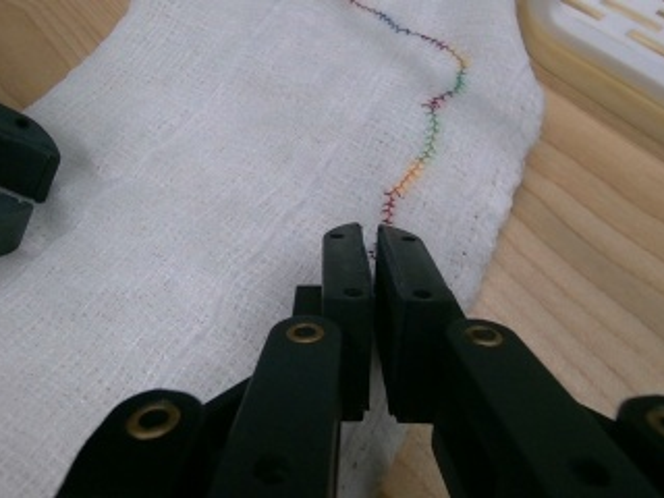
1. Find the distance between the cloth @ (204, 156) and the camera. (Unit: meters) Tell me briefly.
Somewhere near 0.126 m.
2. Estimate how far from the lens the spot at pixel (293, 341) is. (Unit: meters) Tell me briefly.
Estimated at 0.065 m.
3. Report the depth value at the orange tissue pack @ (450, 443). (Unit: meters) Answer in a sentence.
I don't see the orange tissue pack anywhere in the frame.
